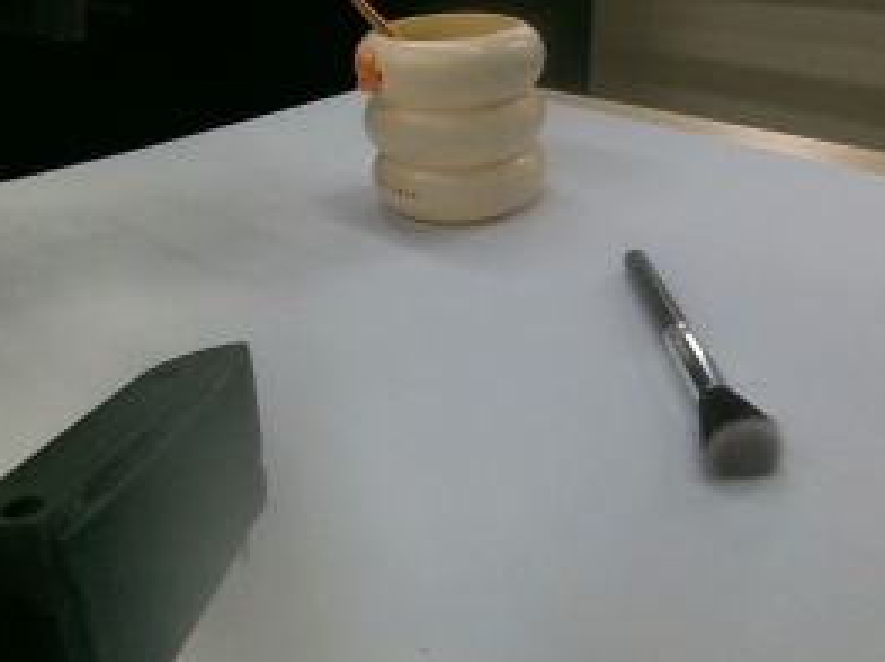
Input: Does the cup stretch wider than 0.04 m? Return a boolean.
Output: true
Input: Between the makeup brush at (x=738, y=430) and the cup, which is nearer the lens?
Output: the makeup brush
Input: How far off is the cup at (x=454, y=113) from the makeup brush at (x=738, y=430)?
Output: around 0.231 m
